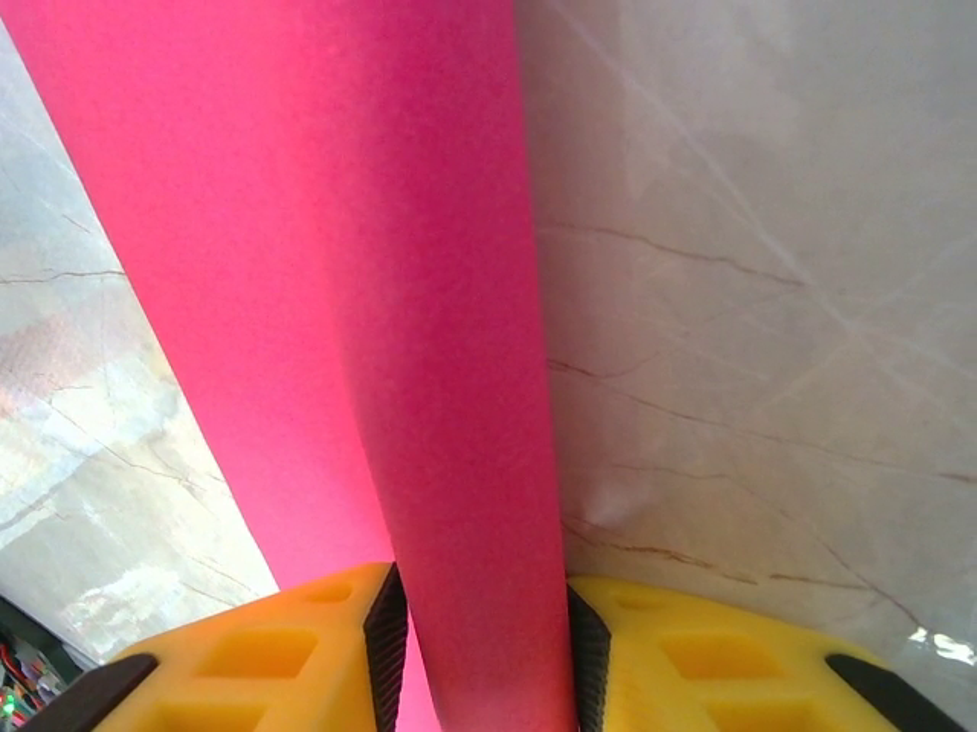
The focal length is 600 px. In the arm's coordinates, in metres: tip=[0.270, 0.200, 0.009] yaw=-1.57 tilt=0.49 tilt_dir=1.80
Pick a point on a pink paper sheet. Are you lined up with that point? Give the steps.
Pink paper sheet: at (260, 232)
Where the gripper would land: (490, 593)
Gap right in the image ≈ -0.036 m
Gap up in the image ≈ 0.052 m
Image right, in the arm's axes = (cos(yaw), sin(yaw)) = (cos(-1.57), sin(-1.57)) = (0.001, -1.000)
Image up, in the arm's axes = (-sin(yaw), cos(yaw)) = (1.000, 0.001)
Move = gap right × image right + gap up × image up = -0.036 × (0.001, -1.000) + 0.052 × (1.000, 0.001) = (0.052, 0.036) m
Goal = tip + move = (0.270, 0.200) + (0.052, 0.036) = (0.322, 0.236) m
Length of the move = √(0.052² + 0.036²) = 0.063 m
Lined up (within 0.02 m)? 0.063 ≥ 0.02, so no
